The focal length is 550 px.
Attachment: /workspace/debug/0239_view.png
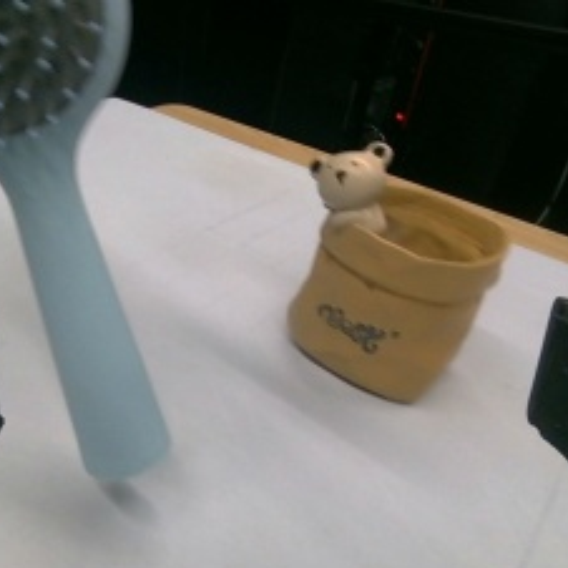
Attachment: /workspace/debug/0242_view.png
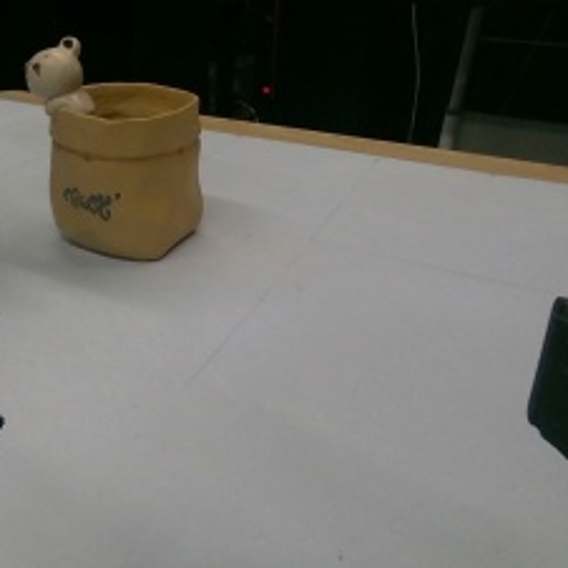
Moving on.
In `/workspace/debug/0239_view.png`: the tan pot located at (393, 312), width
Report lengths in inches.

around 3 inches

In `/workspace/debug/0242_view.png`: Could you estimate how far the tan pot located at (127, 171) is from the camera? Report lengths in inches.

around 10 inches

